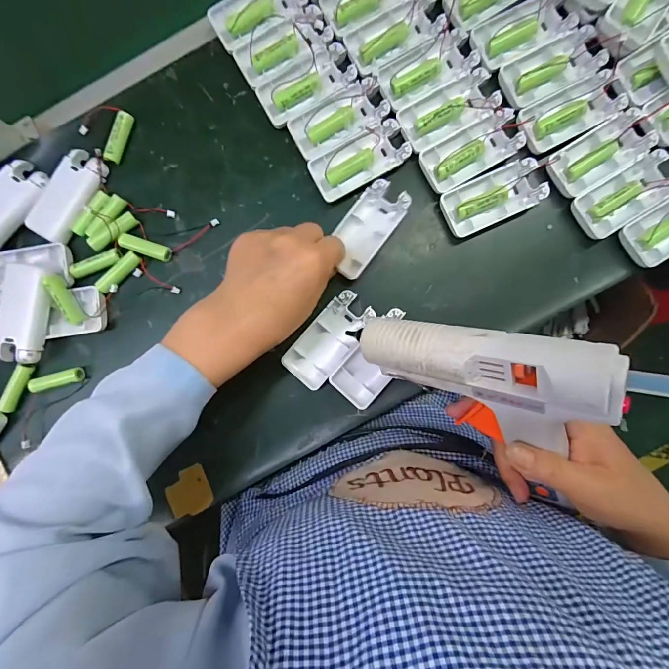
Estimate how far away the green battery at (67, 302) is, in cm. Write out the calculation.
Edge pixels: (49, 274), (79, 325)
Real size ≈ 5.7 cm
Apparent size = sqrt((79 - 49)^2 + (325 - 274)^2) = 59 px
Focal length ≈ 360 px
Depth = focal length * real size / apparent size = 360 * 5.7 / 59 = 34.8 cm
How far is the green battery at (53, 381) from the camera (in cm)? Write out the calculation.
Edge pixels: (26, 387), (85, 372)
Real size ≈ 6.0 cm
Apparent size = sqrt((85 - 26)^2 + (387 - 372)^2) = 61 px
Depth = focal length * real size / apparent size = 360 * 6.0 / 61 = 35.4 cm
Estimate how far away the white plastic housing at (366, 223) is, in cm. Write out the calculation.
Edge pixels: (406, 191), (343, 276)
Real size ≈ 10.1 cm
Apparent size = sqrt((406 - 343)^2 + (276 - 191)^2) = 106 px
Depth = focal length * real size / apparent size = 360 * 10.1 / 106 = 34.3 cm
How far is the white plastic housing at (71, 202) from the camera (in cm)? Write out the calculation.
Edge pixels: (95, 156), (44, 239)
Real size ≈ 9.7 cm
Apparent size = sqrt((95 - 44)^2 + (239 - 156)^2) = 97 px
Depth = focal length * real size / apparent size = 360 * 9.7 / 97 = 36.0 cm
